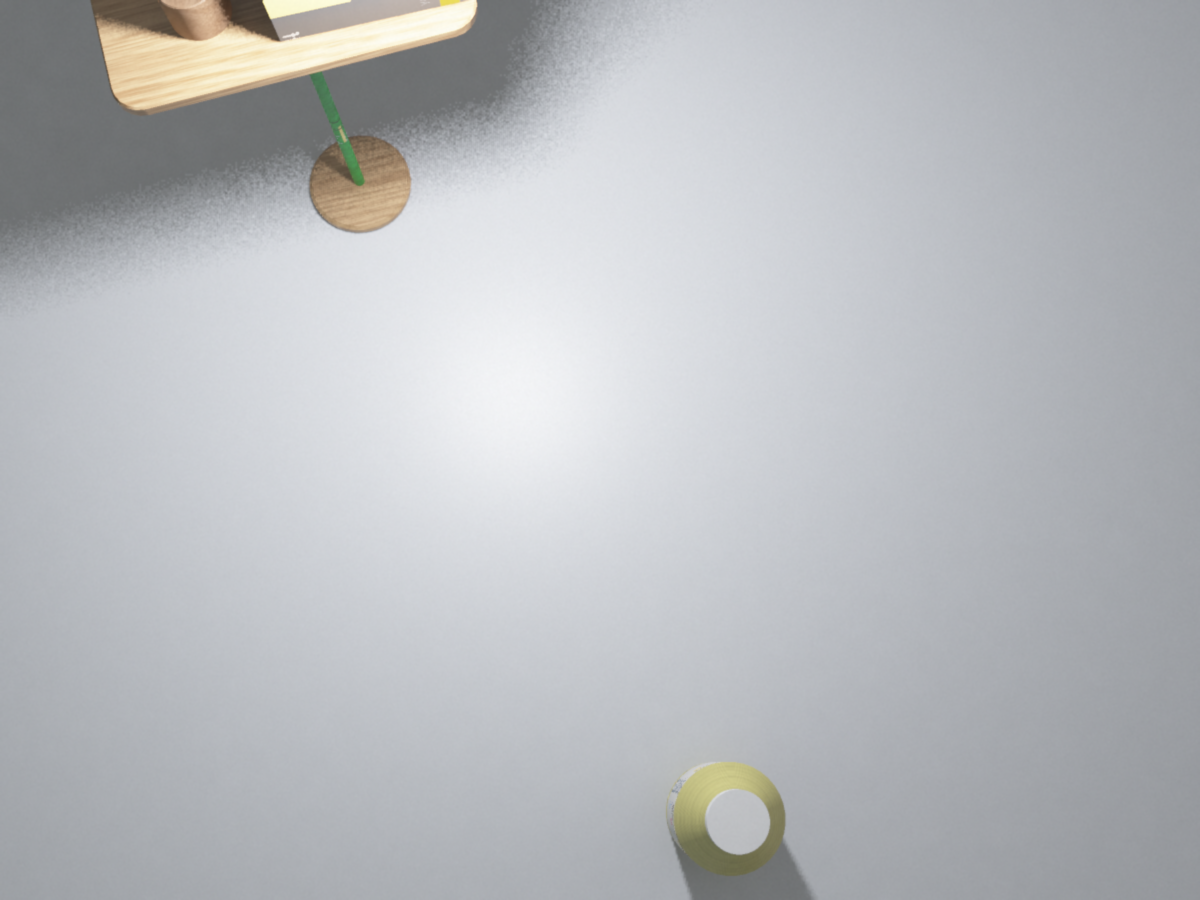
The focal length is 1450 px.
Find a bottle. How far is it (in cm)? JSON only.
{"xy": [726, 817], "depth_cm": 69.2}
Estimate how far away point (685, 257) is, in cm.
90.2
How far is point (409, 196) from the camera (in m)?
0.91
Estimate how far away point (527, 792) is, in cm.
83.3
